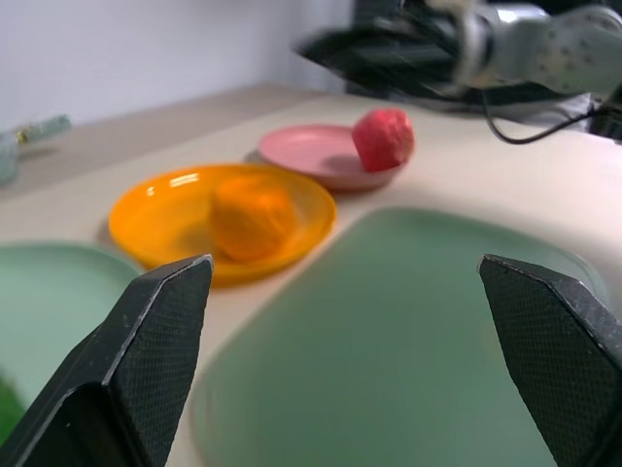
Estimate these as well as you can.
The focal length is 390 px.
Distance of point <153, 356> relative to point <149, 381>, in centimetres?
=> approximately 0.4 centimetres
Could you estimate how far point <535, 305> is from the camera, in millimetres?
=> approximately 77 millimetres
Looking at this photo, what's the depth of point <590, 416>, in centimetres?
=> approximately 6.2 centimetres
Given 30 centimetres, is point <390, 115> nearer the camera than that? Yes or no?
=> no
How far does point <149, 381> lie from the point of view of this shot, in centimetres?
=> approximately 6.5 centimetres
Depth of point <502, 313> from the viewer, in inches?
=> approximately 3.5 inches
